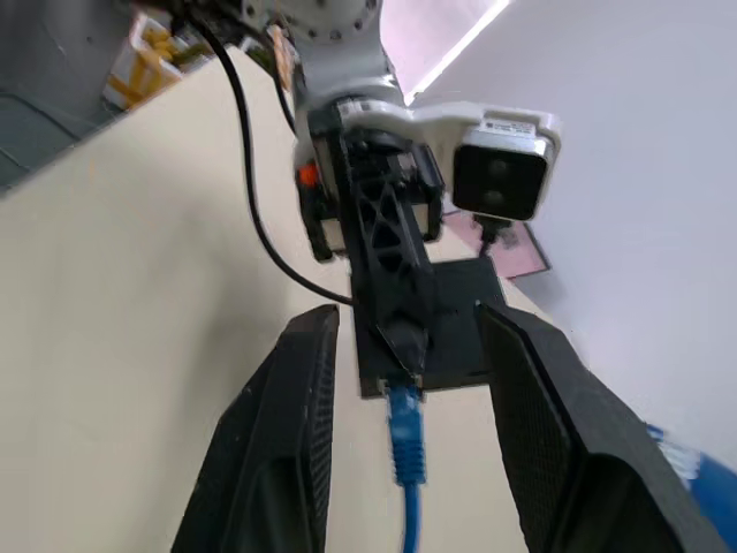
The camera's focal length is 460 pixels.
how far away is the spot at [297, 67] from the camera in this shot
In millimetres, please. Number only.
232
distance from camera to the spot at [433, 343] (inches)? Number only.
5.4
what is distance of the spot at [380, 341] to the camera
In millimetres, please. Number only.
132
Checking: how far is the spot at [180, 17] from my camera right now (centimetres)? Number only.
24.3
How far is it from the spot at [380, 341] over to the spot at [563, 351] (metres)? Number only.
0.065
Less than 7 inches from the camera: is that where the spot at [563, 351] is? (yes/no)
yes
